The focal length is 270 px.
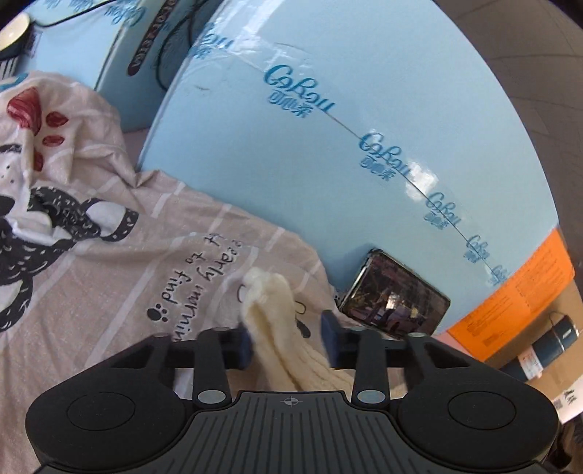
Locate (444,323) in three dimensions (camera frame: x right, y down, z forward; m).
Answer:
(0.231, 0.110, 0.358)

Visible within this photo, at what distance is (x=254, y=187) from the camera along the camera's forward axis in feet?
0.709

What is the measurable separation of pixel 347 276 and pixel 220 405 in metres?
0.232

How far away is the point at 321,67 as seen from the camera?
162 mm

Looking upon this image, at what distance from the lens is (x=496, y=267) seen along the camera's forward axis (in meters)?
0.295

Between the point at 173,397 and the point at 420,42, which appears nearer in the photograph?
the point at 173,397

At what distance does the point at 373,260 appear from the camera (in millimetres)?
257

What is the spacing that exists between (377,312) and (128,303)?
0.237m

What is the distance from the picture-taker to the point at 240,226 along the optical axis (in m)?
0.209

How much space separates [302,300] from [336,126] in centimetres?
13.9

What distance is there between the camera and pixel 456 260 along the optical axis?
0.911 ft

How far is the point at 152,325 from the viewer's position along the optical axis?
129 mm

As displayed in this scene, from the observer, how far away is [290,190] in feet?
0.721

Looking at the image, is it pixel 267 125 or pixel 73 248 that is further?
pixel 267 125

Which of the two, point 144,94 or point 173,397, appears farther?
point 144,94

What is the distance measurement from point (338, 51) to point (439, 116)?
0.098 metres

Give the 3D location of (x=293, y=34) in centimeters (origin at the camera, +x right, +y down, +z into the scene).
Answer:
(0.0, -15.1, 14.5)

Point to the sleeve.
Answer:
(271, 314)
